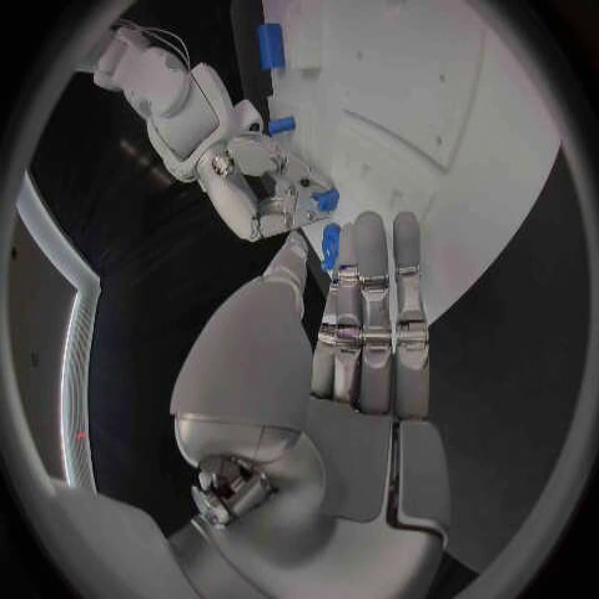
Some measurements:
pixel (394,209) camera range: 11.8 centimeters.
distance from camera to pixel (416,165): 8.4 centimeters.
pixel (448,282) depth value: 9.5 centimeters.
